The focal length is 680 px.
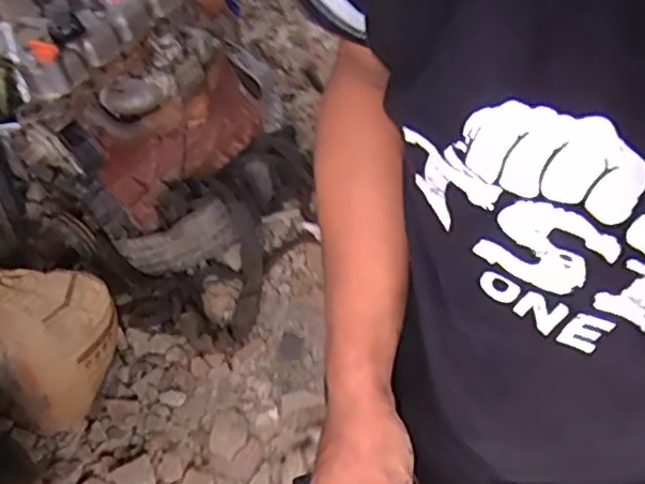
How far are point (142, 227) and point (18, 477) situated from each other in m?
0.685

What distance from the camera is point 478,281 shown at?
39.1cm

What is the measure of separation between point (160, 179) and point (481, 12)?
169.8cm

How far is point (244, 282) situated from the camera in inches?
72.18

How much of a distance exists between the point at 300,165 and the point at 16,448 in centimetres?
115.5

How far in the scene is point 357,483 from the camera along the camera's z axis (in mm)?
437

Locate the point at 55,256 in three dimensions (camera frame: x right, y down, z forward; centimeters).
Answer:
(-83.0, 4.5, 208.4)

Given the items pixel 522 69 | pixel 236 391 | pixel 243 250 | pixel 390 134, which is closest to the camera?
pixel 522 69

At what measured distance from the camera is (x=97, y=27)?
1575 millimetres

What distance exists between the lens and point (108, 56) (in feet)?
5.303

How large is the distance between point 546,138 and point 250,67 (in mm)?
1629

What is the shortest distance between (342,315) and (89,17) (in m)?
1.340

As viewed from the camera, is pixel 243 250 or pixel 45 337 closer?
pixel 45 337

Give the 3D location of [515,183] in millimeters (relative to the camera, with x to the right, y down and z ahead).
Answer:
(86, -26, 311)

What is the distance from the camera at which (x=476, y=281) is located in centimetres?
39.1

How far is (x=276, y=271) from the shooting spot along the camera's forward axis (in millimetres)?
1871

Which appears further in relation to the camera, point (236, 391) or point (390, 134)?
point (236, 391)

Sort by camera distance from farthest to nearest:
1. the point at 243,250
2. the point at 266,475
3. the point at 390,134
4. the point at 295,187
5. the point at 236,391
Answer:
the point at 295,187, the point at 243,250, the point at 236,391, the point at 266,475, the point at 390,134

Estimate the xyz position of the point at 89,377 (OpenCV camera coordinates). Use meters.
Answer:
(-0.537, 0.312, 1.550)

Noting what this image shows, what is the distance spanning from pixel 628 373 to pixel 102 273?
5.435 feet

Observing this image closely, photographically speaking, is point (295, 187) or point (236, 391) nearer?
point (236, 391)

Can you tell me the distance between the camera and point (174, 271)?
1.835 m

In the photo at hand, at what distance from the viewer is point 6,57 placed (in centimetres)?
226.5
